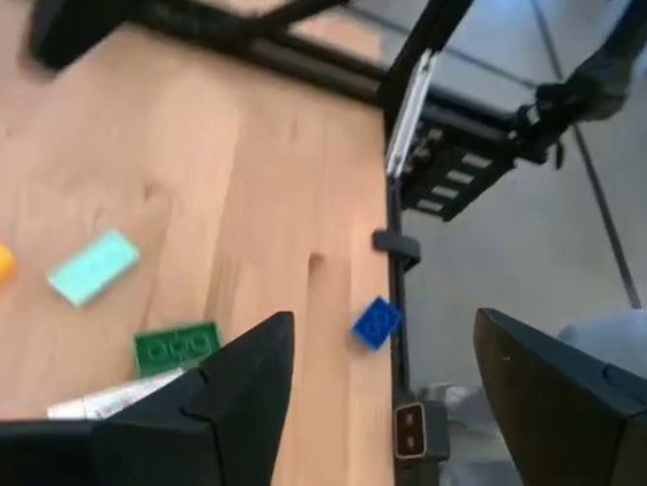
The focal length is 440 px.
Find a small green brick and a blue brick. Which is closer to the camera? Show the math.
Small green brick: at (174, 348), depth ≈ 34.3 cm
Blue brick: at (379, 321), depth ≈ 42.3 cm
Compare the depths: 34.3 < 42.3
Closer to the camera: small green brick
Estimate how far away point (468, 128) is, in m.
0.64
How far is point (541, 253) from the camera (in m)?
1.85
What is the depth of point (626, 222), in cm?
221.4
